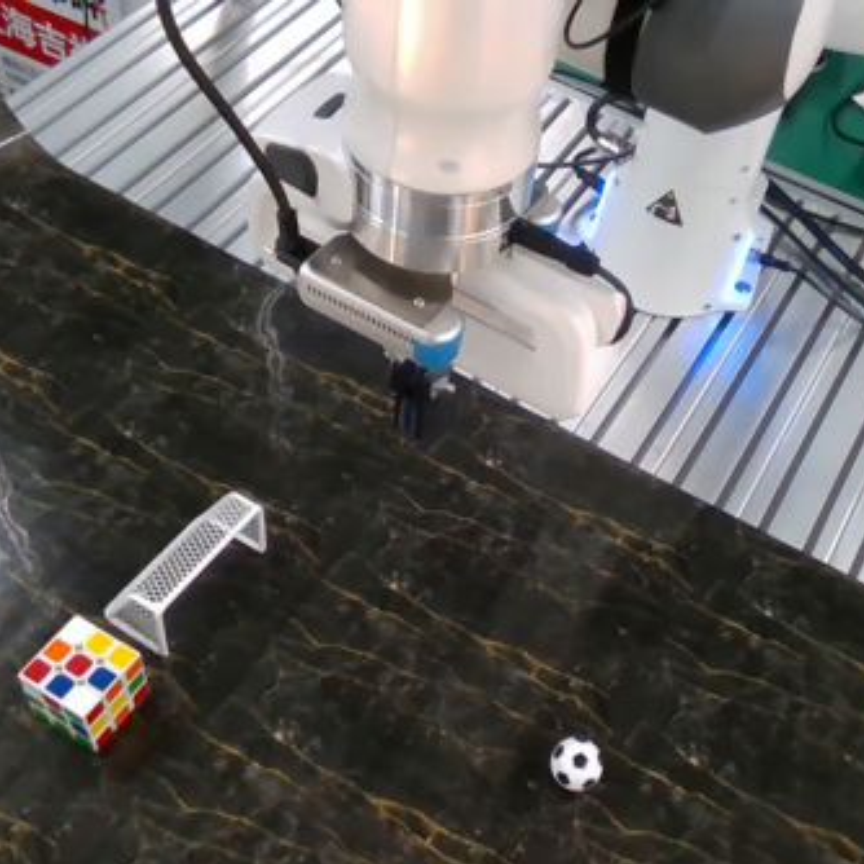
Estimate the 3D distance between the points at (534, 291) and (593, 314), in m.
0.029
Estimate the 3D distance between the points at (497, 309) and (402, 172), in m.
0.089
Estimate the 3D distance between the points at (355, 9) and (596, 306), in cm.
16.7
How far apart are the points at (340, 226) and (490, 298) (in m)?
0.080
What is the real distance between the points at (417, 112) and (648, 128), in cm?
61.2
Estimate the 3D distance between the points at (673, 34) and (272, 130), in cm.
18.5
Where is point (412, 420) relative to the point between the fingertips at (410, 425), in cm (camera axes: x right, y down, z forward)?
0.3, -0.2, -2.1
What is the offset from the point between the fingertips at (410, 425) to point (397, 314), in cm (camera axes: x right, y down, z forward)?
0.0, -5.3, -9.5
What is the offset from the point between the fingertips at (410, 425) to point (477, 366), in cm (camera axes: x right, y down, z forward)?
4.0, -2.6, -10.1
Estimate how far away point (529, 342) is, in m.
0.555
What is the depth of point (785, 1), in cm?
45.7
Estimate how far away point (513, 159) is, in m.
0.490
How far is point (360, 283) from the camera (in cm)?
58.9
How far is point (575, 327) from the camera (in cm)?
53.3
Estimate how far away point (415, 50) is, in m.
0.435
